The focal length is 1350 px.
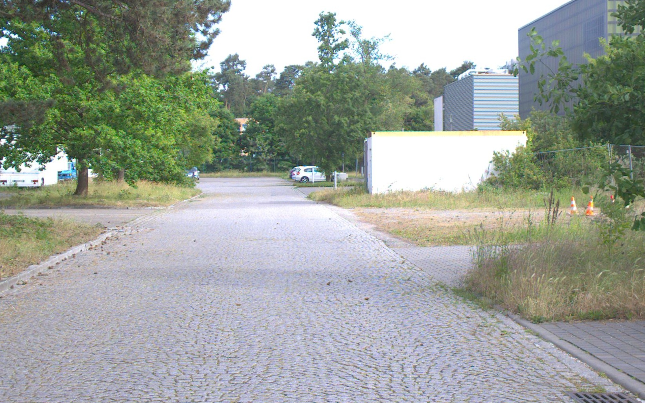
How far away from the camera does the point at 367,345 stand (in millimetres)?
11767

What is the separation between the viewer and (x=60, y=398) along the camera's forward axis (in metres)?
9.03

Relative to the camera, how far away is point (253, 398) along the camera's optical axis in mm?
8986

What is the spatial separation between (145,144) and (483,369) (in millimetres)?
41217

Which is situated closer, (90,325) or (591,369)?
(591,369)

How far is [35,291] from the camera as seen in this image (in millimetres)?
17466

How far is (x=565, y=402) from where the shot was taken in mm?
9363

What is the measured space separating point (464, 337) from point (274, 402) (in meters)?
4.11

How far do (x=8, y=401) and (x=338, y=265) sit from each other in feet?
38.1

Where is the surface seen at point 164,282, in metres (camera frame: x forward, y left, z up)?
(17.98, 2.10, -1.07)

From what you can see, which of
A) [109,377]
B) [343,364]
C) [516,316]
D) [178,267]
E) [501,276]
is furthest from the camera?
[178,267]

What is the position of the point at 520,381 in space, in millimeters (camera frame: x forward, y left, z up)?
(10137, -1485, -1340)

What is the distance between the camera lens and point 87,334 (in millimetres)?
12464

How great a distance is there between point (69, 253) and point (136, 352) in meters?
12.0

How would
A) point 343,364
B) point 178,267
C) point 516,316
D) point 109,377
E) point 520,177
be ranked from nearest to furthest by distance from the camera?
point 109,377, point 343,364, point 516,316, point 178,267, point 520,177

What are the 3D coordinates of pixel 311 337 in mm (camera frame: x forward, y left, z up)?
(12139, 96, -1213)

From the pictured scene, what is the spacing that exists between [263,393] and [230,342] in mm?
2573

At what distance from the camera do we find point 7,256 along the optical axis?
20.3m

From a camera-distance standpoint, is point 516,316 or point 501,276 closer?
point 516,316

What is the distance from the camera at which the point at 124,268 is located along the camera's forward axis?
65.8 ft

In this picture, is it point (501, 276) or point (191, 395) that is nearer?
point (191, 395)

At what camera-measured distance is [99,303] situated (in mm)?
15307

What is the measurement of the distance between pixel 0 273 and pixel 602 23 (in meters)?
56.6
